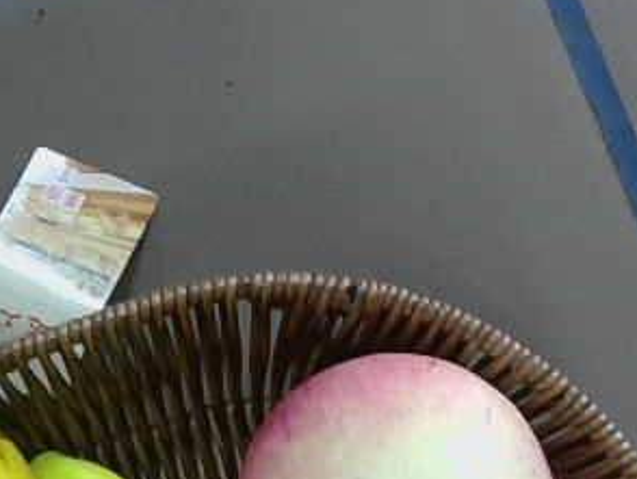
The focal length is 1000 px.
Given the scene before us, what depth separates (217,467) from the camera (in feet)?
0.955

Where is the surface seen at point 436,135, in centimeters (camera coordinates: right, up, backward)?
(3.7, 3.3, -31.8)

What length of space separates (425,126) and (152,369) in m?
0.115

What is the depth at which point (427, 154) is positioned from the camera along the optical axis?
0.317m

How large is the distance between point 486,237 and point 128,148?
116 mm

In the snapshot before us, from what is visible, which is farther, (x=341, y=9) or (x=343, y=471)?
(x=341, y=9)

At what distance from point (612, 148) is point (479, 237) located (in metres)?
0.050

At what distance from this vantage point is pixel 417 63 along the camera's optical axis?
1.052 ft

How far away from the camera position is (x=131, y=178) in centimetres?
31.4

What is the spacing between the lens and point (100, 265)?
305 mm

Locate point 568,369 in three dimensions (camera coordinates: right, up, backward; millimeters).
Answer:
(77, -40, -311)

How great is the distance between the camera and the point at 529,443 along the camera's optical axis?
248 millimetres

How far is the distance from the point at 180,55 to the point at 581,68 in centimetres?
12.7

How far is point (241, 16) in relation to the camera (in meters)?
0.321

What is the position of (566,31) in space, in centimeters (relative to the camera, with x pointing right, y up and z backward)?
(7.9, 6.6, -32.3)

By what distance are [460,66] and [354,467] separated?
5.77 inches

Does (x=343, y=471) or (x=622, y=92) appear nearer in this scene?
(x=343, y=471)

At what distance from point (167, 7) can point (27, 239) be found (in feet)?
0.284

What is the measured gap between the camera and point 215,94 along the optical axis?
318 mm

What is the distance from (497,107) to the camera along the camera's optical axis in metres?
0.320
